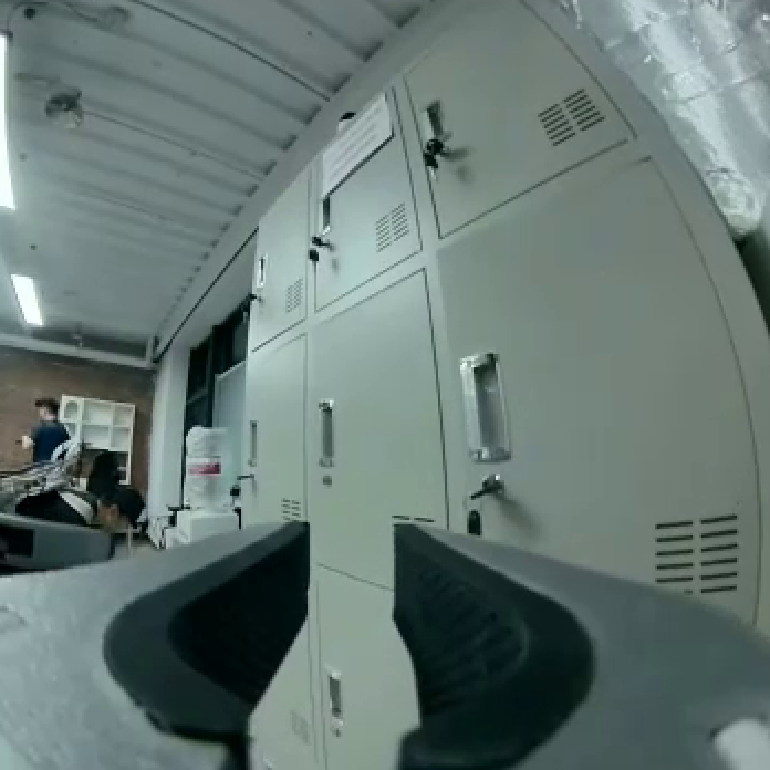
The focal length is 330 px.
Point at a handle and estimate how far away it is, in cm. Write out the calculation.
Location: (483, 408)
Endpoints: (477, 356), (491, 463)
Size in pixels = √((491 - 477)² + (463 - 356)²) = 108 px
True size ≈ 11.7 cm
Depth = focal length × true size / size in pixels = 330 × 11.7 / 108 = 35.7 cm
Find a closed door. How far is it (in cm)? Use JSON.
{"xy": [589, 299], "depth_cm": 27.1}
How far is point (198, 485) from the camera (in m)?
1.727
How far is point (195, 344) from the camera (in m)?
4.233
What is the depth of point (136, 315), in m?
3.949
